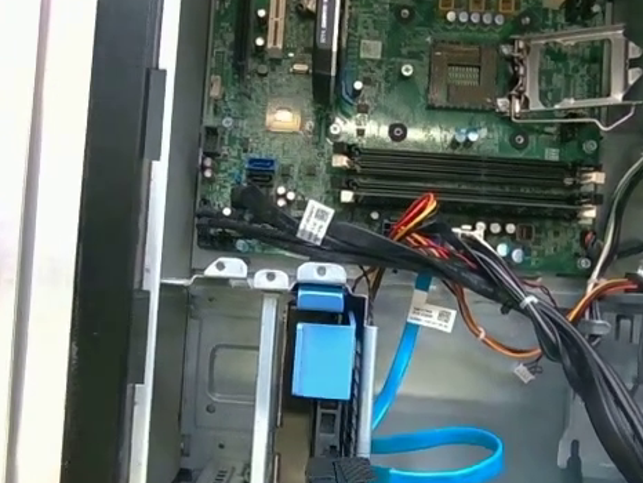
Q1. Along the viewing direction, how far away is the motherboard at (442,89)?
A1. 34.6 cm

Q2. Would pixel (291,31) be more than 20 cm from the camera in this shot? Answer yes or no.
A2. Yes

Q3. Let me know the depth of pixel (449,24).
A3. 35.0 cm

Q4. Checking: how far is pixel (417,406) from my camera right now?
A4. 34.8 cm

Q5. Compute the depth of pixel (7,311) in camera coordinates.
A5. 35.0 cm

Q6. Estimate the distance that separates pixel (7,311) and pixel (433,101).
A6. 30.6 cm

